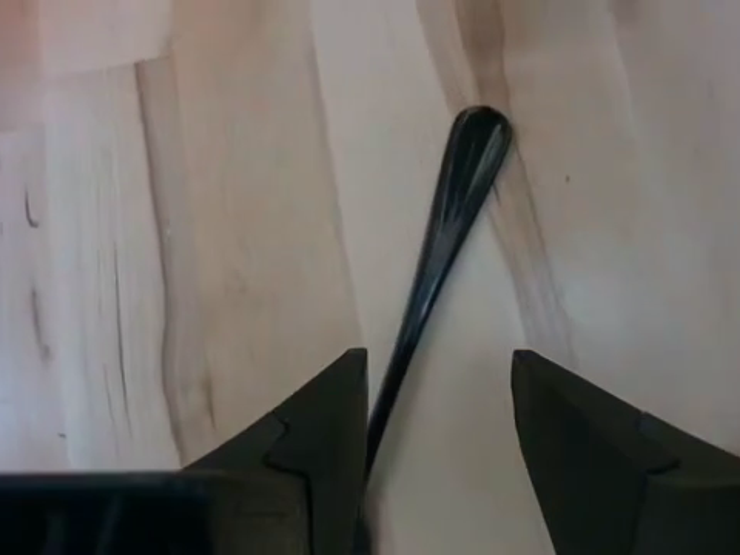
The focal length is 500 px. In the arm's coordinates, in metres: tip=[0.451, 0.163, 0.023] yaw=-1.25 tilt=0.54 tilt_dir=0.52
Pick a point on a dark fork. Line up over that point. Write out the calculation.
Dark fork: pixel (452, 218)
Where the gripper would land: (444, 370)
Offset right in the picture: about 0.003 m
Offset up in the picture: about 0.040 m
Picture right, in the arm's axes = (cos(yaw), sin(yaw)) = (cos(-1.25), sin(-1.25)) = (0.315, -0.949)
Picture up, in the arm's axes = (-sin(yaw), cos(yaw)) = (0.949, 0.315)
Move = offset right * picture right + offset up * picture up = 0.003 * (0.315, -0.949) + 0.040 * (0.949, 0.315) = (0.039, 0.010) m
Goal = tip + move = (0.451, 0.163) + (0.039, 0.010) = (0.490, 0.173) m
Length of the move = sqrt(0.039^2 + 0.010^2) = 0.040 m
Lined up before moving (within 0.02 m)? 0.040 >= 0.02, so no
